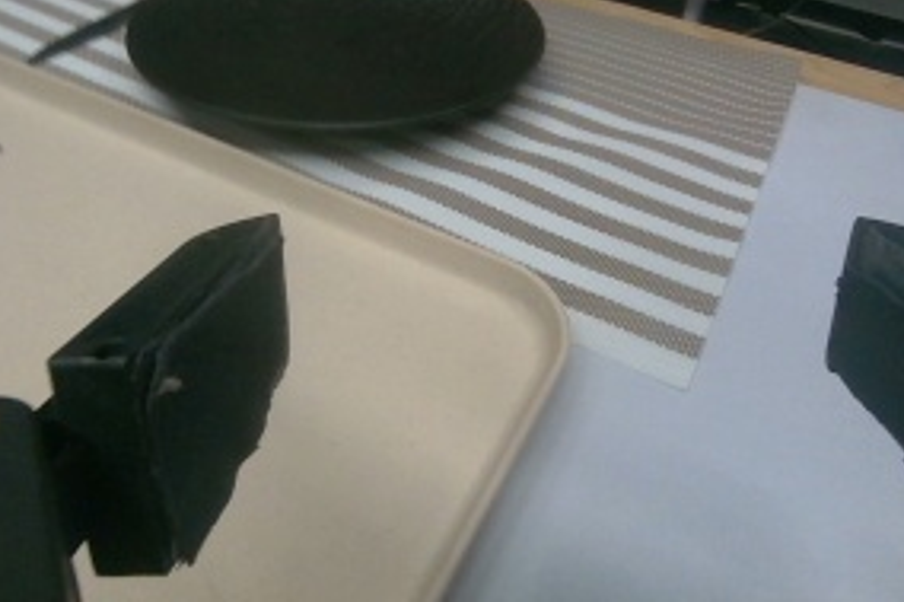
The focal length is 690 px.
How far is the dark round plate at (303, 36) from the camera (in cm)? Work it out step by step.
True size ≈ 20.1 cm
Edges: (128, 39), (542, 39)
Apparent size = 542 − 128 = 414 px
Distance = focal length × true size ÷ apparent size = 690 × 20.1 ÷ 414 = 33.5 cm
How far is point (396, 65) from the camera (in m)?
0.35
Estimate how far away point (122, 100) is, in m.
0.33
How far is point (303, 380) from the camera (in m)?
0.21
